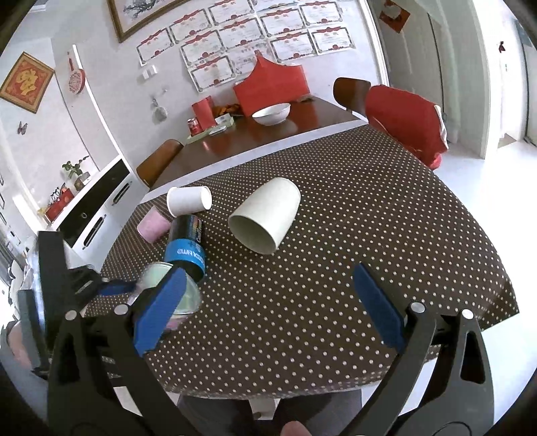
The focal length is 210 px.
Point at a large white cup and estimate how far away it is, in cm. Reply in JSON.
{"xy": [269, 218], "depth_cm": 26.8}
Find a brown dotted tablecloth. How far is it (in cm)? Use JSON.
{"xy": [336, 235], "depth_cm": 28.9}
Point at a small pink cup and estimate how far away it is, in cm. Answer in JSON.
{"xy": [153, 228], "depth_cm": 40.9}
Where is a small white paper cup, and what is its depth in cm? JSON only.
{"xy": [188, 201], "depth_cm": 43.3}
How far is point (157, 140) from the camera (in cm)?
136.4
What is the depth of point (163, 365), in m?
0.194
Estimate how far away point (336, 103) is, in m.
1.273
